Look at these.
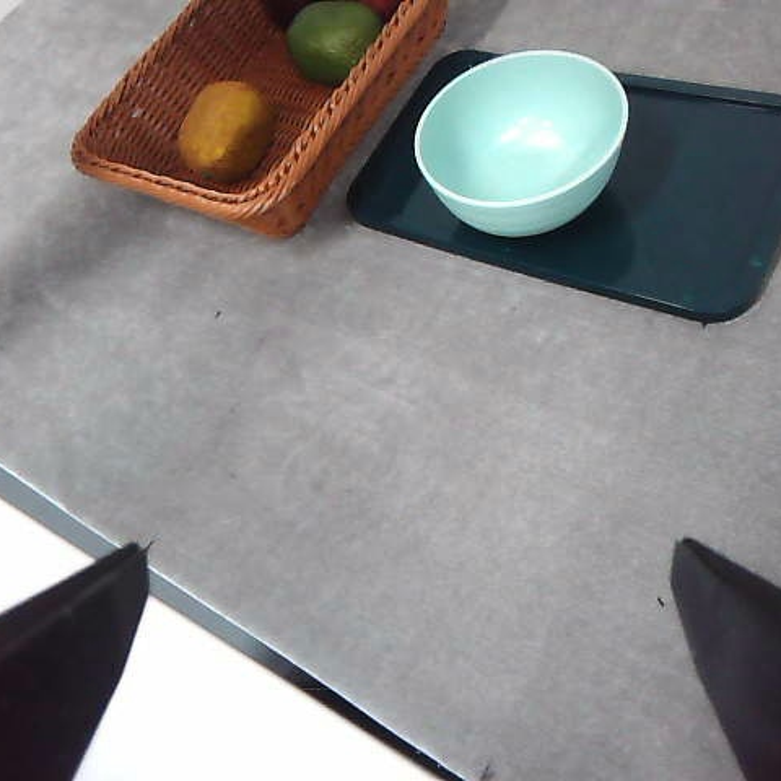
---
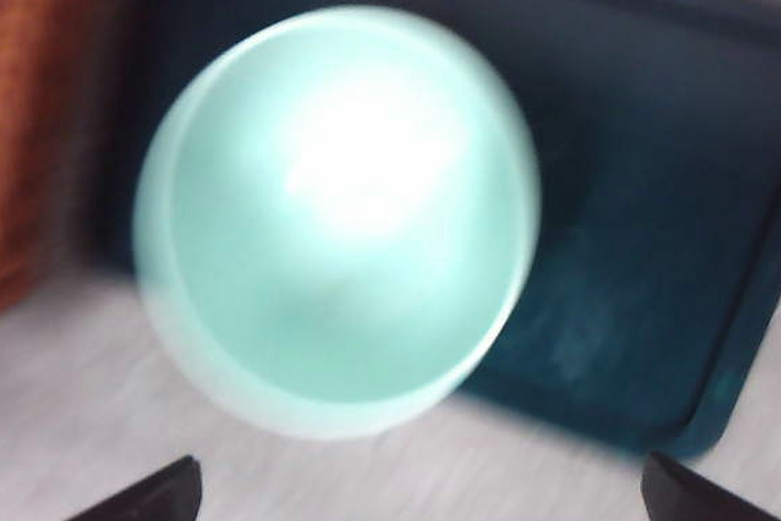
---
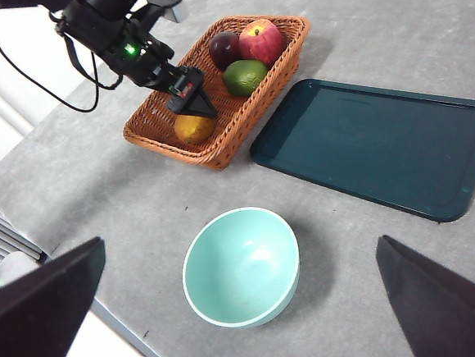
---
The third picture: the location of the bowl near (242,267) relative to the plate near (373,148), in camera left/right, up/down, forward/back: 15.8 cm to the left, 13.2 cm down and 4.1 cm back
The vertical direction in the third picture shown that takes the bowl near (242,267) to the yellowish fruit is up.
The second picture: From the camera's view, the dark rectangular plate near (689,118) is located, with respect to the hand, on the right.
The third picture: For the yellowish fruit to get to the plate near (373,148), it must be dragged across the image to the right.
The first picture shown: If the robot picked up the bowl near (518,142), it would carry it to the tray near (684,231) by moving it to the right in the frame.
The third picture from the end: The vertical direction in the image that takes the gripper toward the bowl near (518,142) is up.
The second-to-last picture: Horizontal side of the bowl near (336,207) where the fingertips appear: right
